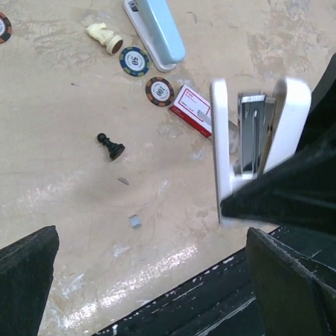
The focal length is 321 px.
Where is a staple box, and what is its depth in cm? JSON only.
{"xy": [193, 110], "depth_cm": 41.9}
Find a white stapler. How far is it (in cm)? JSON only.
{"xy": [224, 149], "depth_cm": 19.9}
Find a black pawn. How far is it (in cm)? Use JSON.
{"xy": [111, 146], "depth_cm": 36.2}
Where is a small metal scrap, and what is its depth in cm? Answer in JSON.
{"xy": [134, 221], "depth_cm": 37.3}
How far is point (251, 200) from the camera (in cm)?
20.3
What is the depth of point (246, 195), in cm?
20.2
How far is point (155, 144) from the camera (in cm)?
40.2
